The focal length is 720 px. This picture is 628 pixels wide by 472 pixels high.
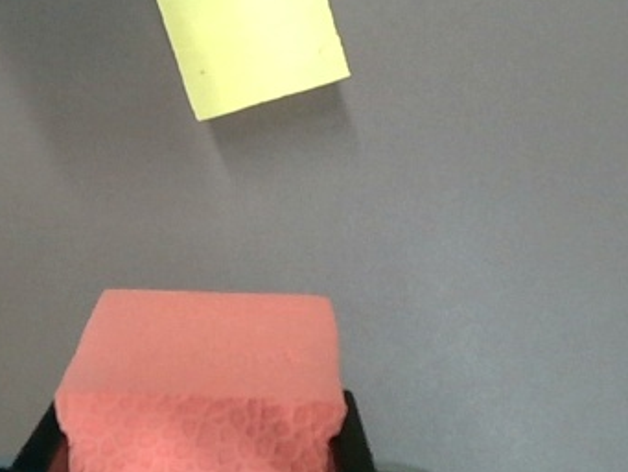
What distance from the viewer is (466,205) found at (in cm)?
35.6

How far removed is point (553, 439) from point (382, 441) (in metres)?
0.090

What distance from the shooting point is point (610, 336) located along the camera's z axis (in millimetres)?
380

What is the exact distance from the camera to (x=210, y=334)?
0.158 m

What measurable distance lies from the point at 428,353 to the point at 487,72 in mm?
143

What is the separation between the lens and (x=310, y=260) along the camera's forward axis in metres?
0.358

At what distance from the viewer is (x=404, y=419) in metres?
0.384

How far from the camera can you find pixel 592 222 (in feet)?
1.191

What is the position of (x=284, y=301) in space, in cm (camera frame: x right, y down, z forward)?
(-0.8, 1.6, 18.2)

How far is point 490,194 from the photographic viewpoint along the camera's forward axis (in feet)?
1.167

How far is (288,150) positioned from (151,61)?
0.253 feet

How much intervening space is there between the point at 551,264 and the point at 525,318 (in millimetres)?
30

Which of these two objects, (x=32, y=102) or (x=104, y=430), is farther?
(x=32, y=102)

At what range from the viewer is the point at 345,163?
1.136 feet

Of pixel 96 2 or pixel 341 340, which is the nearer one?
pixel 96 2

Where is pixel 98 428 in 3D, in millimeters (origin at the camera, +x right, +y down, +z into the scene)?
(-41, 36, 134)

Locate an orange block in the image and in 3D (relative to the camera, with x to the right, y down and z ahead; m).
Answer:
[194, 448], at (-0.023, 0.040, 0.135)

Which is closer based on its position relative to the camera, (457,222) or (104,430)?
(104,430)
